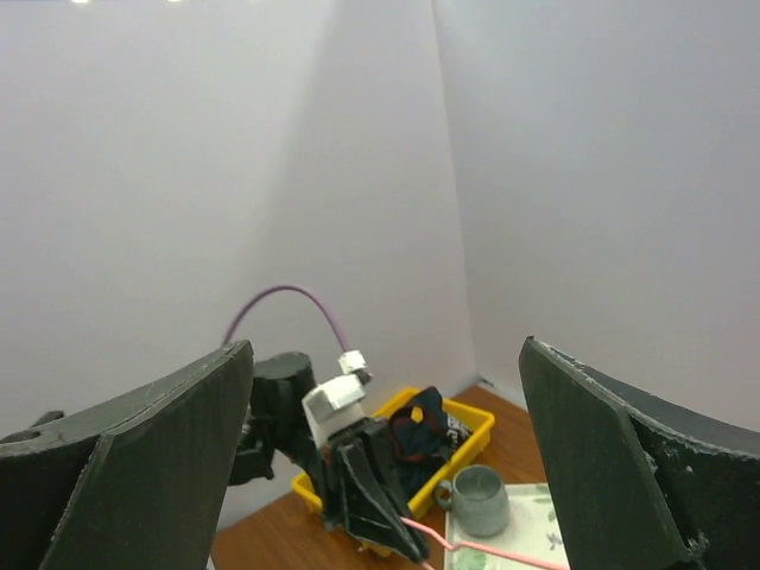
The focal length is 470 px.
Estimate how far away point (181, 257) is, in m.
0.796
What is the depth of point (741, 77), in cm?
58.0
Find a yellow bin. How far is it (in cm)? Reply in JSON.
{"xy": [479, 420], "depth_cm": 100.1}
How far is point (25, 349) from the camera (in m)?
0.703
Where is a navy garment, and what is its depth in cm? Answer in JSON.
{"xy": [425, 444], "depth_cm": 87.8}
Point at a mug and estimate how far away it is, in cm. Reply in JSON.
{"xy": [479, 501], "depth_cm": 74.2}
